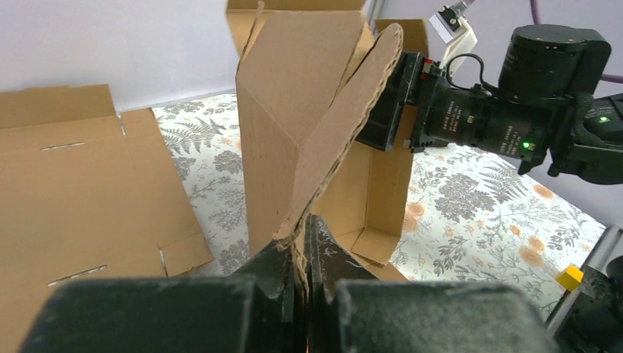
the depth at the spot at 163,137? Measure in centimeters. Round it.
Approximately 59 cm
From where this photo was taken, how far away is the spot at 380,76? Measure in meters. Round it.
Approximately 0.09 m
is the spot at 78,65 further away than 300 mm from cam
Yes
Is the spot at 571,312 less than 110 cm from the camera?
Yes
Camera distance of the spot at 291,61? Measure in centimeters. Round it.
Approximately 17 cm
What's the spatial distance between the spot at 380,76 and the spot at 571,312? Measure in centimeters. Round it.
Approximately 56 cm
